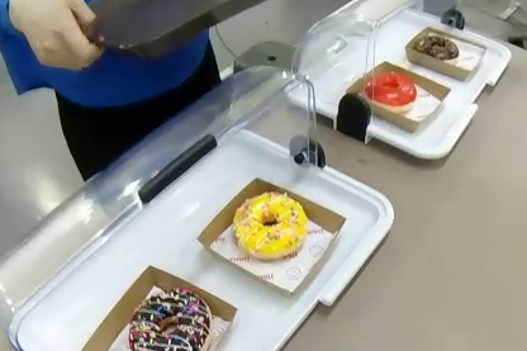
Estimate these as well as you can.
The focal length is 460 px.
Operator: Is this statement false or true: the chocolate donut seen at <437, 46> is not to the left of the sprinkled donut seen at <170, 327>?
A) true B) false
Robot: A
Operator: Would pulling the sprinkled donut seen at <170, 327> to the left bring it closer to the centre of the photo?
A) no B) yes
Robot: A
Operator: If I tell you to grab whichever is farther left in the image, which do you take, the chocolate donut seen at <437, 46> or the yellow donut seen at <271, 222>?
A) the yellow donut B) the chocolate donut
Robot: A
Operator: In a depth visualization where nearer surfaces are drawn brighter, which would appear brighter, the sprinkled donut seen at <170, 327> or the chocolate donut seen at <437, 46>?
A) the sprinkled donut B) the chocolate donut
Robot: A
